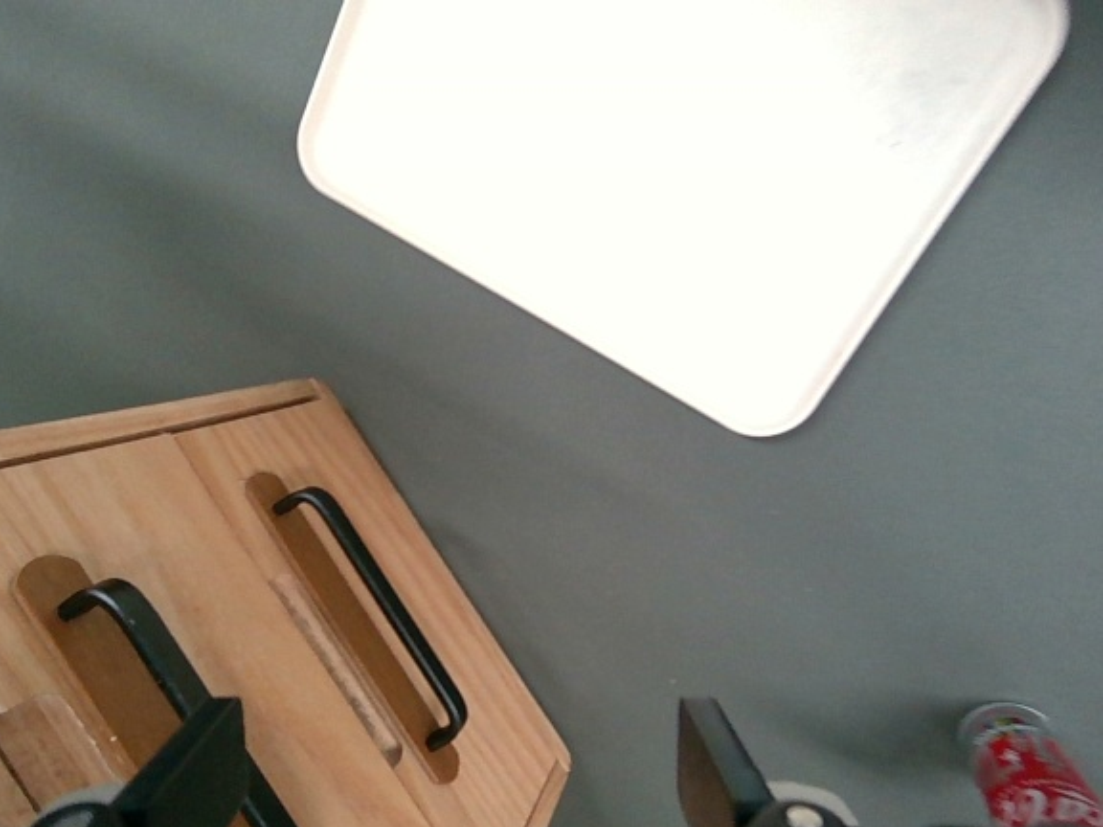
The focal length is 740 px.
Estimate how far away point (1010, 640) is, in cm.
43.9
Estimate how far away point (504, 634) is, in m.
0.550
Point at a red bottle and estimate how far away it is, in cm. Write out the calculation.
Pixel: (1029, 766)
Edges: (987, 803), (1063, 751)
Apparent span = √((1063 − 987)² + (803 − 751)²) = 92 px
Actual span ≈ 4.9 cm
Depth = focal length × actual span ÷ apparent span = 740 × 4.9 ÷ 92 = 39.4 cm
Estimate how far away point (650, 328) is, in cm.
46.3
